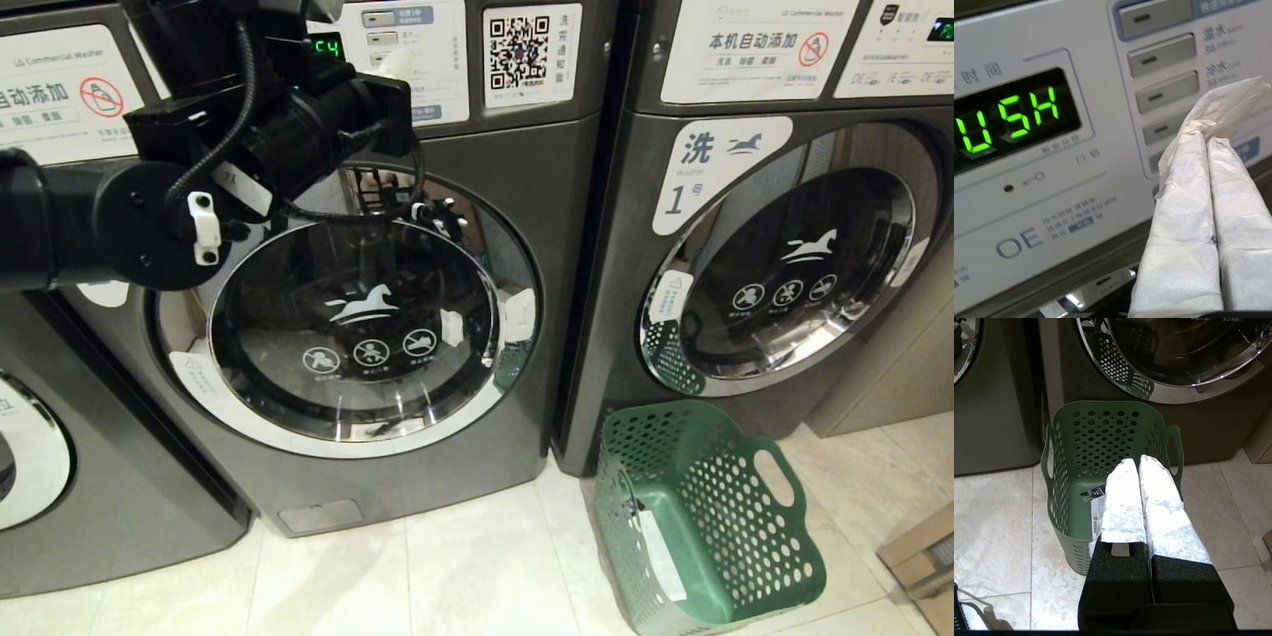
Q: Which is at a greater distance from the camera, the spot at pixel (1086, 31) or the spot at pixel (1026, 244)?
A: The spot at pixel (1026, 244).
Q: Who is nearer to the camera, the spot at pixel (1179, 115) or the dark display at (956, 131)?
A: The dark display at (956, 131).
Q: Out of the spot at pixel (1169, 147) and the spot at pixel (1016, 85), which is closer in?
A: The spot at pixel (1016, 85).
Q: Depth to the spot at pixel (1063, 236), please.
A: 15.3 cm.
